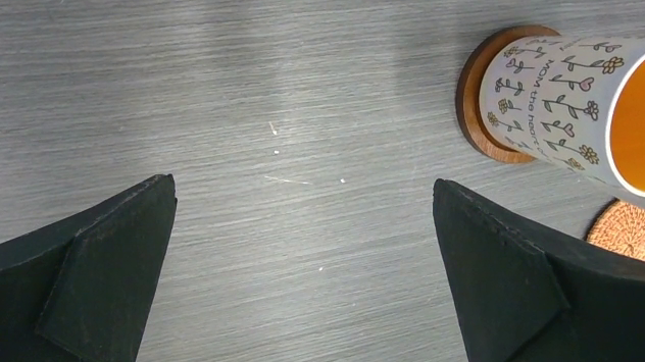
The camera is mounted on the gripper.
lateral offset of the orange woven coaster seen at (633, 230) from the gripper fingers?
0.303 m to the right
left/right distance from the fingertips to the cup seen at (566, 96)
0.148 m to the right
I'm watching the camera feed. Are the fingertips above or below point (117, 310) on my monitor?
above
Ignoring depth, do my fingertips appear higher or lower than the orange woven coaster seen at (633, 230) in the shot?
higher
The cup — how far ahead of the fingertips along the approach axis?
0.093 m
